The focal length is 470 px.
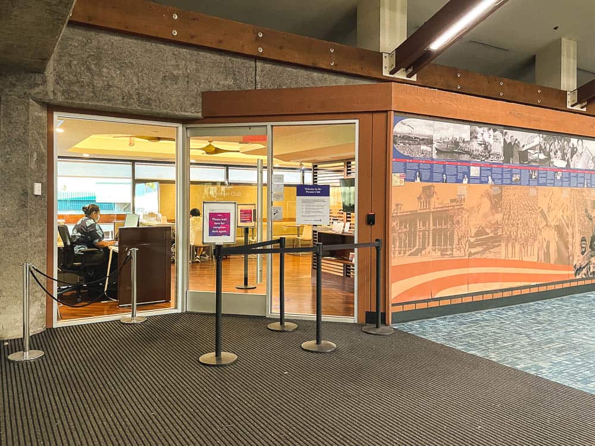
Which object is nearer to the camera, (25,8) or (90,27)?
(25,8)

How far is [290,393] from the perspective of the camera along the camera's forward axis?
3.48m

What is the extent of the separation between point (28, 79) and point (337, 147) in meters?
3.42

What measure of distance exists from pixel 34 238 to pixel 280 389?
3259 mm

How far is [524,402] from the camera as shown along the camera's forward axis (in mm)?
3326

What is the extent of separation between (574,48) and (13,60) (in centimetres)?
934

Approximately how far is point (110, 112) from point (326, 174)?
2.65 metres

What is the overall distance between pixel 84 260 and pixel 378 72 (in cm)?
512

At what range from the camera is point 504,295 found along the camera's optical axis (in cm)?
667

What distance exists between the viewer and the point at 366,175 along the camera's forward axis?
5.62 m

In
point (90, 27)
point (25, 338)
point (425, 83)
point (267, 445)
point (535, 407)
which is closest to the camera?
point (267, 445)

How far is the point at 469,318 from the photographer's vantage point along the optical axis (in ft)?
19.6

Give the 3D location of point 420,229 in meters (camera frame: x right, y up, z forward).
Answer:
(1.52, -0.08, 5.88)

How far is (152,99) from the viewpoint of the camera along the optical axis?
5539mm

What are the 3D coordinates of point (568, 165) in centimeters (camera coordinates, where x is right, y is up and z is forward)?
(426, 90, 745)

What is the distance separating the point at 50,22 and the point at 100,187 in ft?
10.5

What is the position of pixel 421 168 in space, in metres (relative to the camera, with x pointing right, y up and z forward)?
(1.53, 0.67, 5.83)

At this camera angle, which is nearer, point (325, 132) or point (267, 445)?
point (267, 445)

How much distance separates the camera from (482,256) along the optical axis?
252 inches

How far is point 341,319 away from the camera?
564 centimetres

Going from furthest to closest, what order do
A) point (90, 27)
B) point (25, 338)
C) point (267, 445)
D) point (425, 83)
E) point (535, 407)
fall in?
point (425, 83) > point (90, 27) > point (25, 338) > point (535, 407) > point (267, 445)

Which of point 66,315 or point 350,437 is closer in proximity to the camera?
point 350,437

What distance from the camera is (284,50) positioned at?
6.34 meters
